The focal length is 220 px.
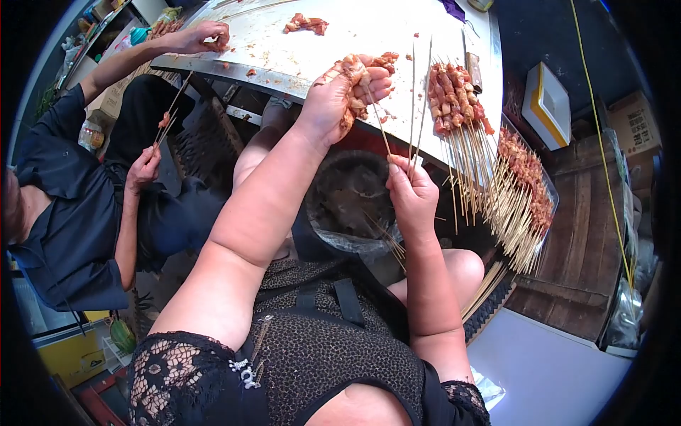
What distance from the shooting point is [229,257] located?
24.1cm

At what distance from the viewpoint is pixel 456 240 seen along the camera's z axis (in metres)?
0.779

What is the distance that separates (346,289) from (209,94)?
0.734 metres

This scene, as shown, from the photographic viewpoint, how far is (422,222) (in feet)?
0.935

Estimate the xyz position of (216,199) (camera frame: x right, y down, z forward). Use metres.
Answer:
(-0.223, -0.013, 0.358)

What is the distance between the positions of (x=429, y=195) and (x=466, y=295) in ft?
0.774

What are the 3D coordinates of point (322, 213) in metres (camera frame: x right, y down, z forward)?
(-0.038, 0.020, 0.575)

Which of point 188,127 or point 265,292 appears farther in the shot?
point 188,127

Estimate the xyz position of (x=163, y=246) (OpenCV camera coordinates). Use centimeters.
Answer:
(-37.9, 8.8, 35.9)

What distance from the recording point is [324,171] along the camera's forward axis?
565 mm

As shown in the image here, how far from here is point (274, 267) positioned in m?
0.354

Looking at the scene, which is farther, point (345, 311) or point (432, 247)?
point (345, 311)

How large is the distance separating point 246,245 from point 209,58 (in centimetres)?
41.1

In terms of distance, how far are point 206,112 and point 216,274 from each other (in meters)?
0.630

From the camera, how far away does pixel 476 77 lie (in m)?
0.313

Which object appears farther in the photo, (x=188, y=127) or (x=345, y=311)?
(x=188, y=127)

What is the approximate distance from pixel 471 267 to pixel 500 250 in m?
0.361

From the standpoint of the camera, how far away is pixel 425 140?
0.323 m

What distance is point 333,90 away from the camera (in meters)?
0.236

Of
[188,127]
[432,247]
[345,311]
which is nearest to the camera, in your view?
[432,247]

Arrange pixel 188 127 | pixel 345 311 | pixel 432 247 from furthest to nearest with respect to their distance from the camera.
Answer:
pixel 188 127
pixel 345 311
pixel 432 247

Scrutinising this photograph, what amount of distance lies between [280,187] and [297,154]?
0.149 ft

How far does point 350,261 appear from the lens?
48.5cm
